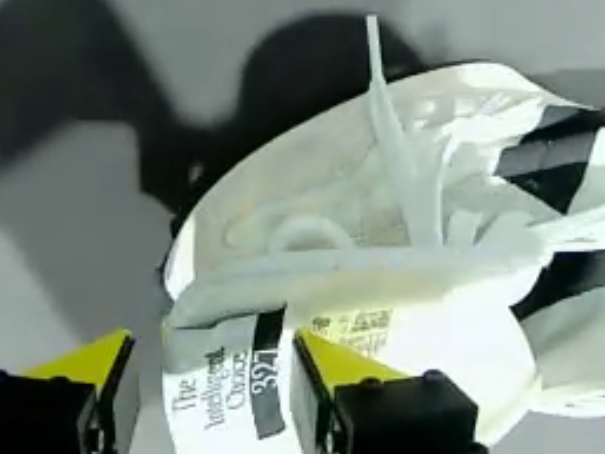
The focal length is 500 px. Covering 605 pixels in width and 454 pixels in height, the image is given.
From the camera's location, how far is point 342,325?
12.1 centimetres

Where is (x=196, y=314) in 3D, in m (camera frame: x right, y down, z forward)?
(-0.027, 0.023, 0.127)

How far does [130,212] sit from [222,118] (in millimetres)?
56

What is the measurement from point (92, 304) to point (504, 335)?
6.81 inches

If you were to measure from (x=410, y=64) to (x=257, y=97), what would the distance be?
0.059 meters

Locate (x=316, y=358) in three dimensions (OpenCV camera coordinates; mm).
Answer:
(3, 28, 102)

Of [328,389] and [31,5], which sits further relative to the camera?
[31,5]

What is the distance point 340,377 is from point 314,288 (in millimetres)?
31

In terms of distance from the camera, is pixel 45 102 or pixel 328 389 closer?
pixel 328 389

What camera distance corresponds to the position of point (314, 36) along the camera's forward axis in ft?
0.566

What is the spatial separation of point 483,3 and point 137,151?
14.7 cm

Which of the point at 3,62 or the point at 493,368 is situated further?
the point at 3,62

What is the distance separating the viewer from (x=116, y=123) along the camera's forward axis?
7.26 inches

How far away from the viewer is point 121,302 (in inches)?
8.32

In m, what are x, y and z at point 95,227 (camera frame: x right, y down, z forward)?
(-0.087, 0.002, 0.199)

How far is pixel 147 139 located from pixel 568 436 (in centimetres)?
26.9

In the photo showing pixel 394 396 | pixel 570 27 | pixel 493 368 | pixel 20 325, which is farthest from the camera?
pixel 20 325

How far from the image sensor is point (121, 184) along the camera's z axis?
0.193 meters

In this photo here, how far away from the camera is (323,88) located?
17.9cm

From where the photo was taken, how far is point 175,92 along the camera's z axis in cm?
18.0

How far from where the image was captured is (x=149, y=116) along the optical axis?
0.601 ft

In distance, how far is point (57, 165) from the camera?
191 millimetres

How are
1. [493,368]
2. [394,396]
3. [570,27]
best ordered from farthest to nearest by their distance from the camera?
[570,27]
[493,368]
[394,396]
